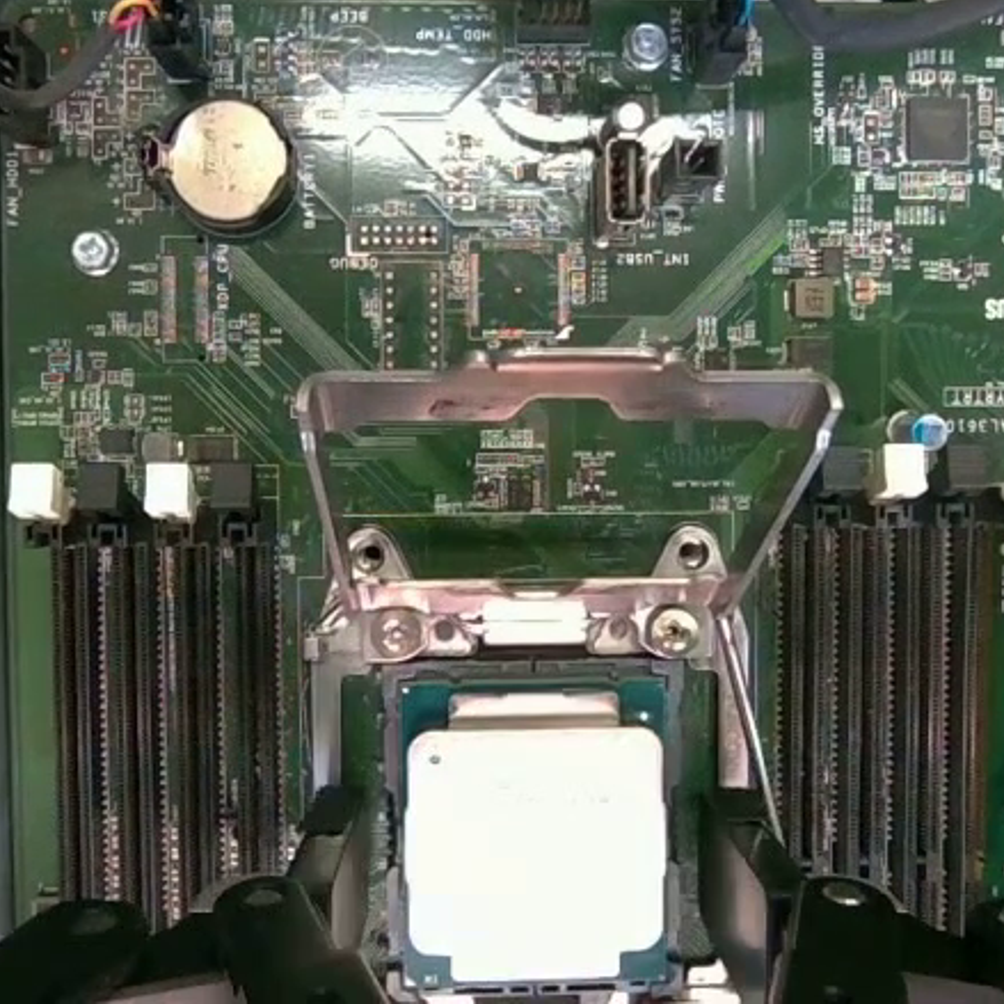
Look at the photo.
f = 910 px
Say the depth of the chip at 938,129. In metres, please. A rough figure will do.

0.16 m.

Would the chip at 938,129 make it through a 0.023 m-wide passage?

Yep.

